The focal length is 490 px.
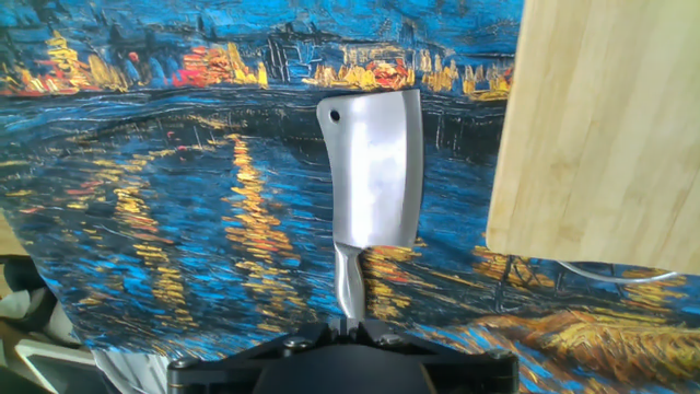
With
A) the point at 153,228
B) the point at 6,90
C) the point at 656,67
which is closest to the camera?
the point at 656,67

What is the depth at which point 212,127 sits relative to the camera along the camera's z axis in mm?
445

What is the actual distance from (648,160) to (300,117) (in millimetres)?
273

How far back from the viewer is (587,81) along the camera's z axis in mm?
342

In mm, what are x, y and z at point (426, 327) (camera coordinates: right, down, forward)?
(84, 156, 574)

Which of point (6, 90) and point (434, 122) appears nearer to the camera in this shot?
point (434, 122)

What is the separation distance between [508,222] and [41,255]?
0.561 metres

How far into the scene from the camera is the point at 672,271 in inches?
17.88

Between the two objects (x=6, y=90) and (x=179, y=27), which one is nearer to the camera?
(x=179, y=27)

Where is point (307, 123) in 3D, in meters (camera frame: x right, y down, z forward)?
(-0.039, -0.060, 0.423)

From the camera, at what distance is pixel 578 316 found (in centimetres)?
51.8

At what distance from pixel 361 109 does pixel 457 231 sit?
0.156 m

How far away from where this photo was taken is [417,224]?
47.5 cm

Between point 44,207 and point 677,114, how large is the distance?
617mm

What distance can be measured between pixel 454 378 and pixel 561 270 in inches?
15.93

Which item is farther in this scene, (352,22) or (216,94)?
(216,94)

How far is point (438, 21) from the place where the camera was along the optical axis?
0.343 m

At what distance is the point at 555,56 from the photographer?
336 mm

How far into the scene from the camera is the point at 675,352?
20.66 inches

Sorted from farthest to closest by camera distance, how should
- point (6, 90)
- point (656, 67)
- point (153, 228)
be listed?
point (153, 228), point (6, 90), point (656, 67)

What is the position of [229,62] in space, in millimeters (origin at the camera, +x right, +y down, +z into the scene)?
(-100, -105, 399)

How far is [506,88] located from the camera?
37.3cm

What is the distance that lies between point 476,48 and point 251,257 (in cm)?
33.7
